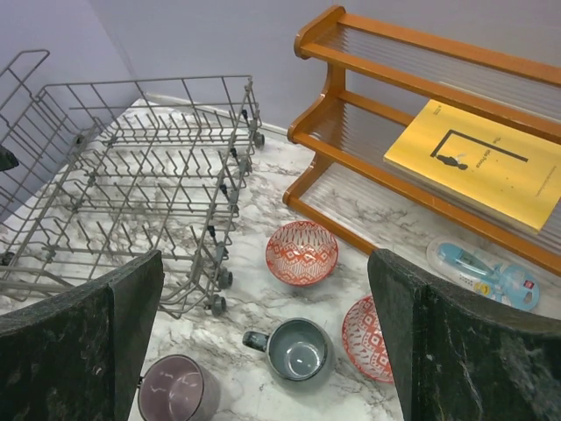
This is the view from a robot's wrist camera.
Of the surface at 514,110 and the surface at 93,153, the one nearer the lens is the surface at 514,110.
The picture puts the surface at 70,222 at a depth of seventy-four centimetres.
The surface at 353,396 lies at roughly forty-nine centimetres from the camera.
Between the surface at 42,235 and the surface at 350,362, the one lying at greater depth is the surface at 42,235.
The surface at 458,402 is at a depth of eight centimetres.
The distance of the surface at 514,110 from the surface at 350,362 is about thirty-nine centimetres.
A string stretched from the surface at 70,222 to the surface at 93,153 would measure twenty centimetres.
